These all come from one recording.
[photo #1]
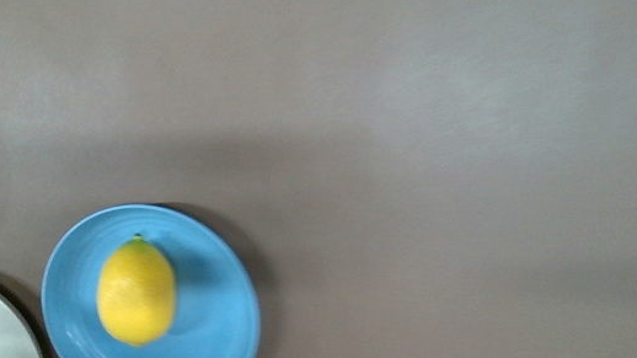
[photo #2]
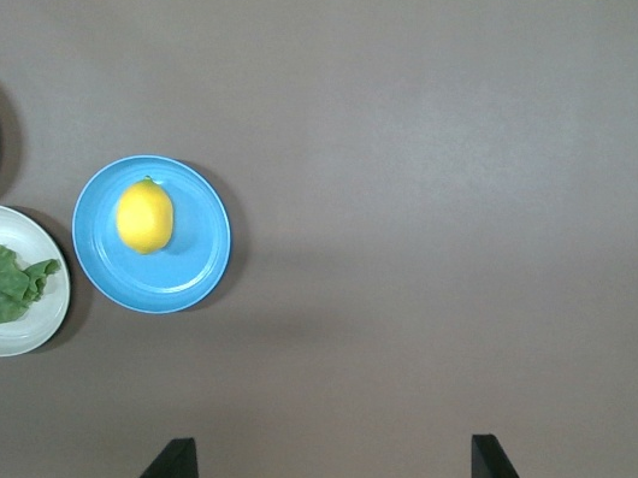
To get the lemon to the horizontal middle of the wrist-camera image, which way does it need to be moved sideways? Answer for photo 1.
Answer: Right.
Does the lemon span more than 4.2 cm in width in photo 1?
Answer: Yep.
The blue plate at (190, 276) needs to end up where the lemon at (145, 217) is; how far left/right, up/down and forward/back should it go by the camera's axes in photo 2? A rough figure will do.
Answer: Left: 3 cm, then up: 7 cm, then back: 7 cm.
